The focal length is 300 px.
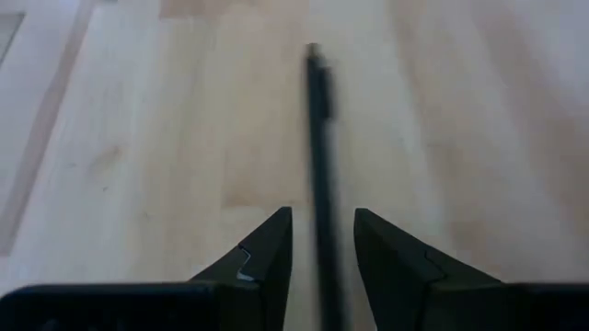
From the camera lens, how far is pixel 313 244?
5.02 inches

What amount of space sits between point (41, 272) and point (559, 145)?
24.3 centimetres

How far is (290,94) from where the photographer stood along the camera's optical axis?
165 millimetres

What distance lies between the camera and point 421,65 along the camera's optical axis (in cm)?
17.1

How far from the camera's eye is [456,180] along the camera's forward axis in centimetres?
13.7

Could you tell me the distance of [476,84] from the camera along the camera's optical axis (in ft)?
0.53

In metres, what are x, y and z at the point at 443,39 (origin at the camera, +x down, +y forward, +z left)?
(-0.079, 0.180, -0.089)

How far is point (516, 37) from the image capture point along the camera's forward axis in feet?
0.58

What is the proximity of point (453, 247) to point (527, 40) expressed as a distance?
141 millimetres

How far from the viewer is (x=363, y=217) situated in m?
0.10

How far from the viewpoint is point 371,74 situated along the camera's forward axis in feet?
0.56

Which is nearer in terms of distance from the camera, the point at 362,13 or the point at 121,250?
the point at 121,250

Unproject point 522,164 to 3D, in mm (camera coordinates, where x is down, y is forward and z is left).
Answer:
(-2, 139, -106)

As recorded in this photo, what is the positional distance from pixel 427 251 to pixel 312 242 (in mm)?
63

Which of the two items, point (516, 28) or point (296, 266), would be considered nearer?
point (296, 266)

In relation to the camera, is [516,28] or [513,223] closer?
[513,223]

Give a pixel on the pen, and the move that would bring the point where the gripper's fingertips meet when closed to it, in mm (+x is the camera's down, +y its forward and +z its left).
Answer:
(320, 119), offset (-45, 46, -2)

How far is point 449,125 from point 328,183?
71 millimetres
